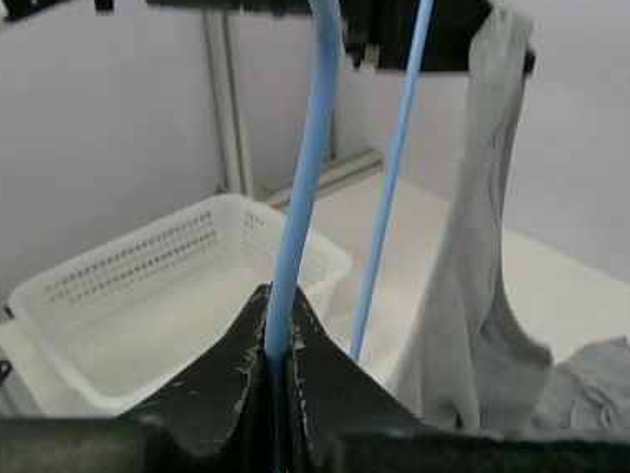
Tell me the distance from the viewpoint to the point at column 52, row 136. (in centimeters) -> 89.4 centimeters
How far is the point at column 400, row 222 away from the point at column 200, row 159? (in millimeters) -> 349 millimeters
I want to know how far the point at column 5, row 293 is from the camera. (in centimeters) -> 94.9 centimeters
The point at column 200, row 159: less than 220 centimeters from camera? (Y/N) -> Y
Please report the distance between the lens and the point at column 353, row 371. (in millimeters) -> 99 millimeters
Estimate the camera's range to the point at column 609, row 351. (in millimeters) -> 769 millimeters
